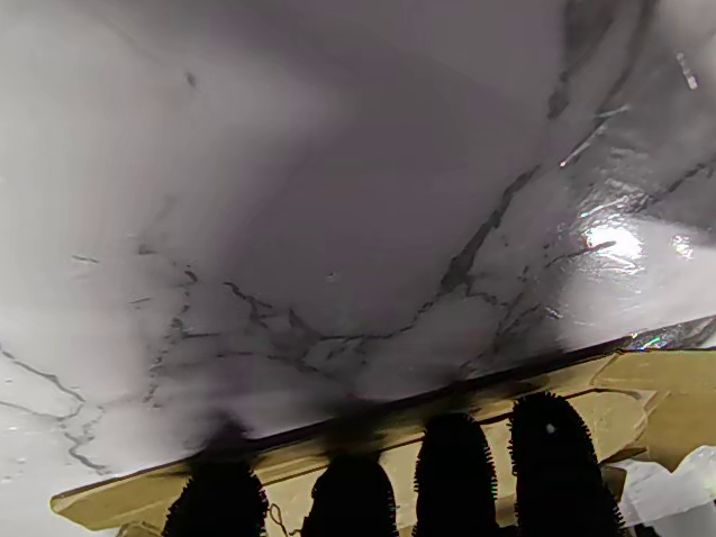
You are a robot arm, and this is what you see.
What's the camera's distance to the surface at (92, 430)? In millimetres, please. A rough figure will do. Say it as you would aloud. one hundred twenty-eight millimetres
What's the camera's distance to the surface at (265, 292)? In millimetres, please. A rough figure will do. Say it as you would aloud. one hundred one millimetres
What's the camera's distance to the surface at (653, 255)? In millimetres, please. A rough figure will do. Say it as you would aloud. one hundred twenty-two millimetres
What's the camera's distance to the surface at (119, 481)? In millimetres, please. A rough figure will do. Say it as you would aloud. one hundred fifty-three millimetres
What's the camera's distance to the surface at (363, 203)? In millimetres, please. A rough figure will do. Say it as you would aloud. eighty-seven millimetres
What's the camera's distance to the surface at (205, 6)? In millimetres, please. A rough figure will do. Say it as you would aloud. fifty-nine millimetres
Camera-to-surface at (170, 105) range? In millimetres, please. A rough figure will do. Say it as you would aloud. sixty-eight millimetres
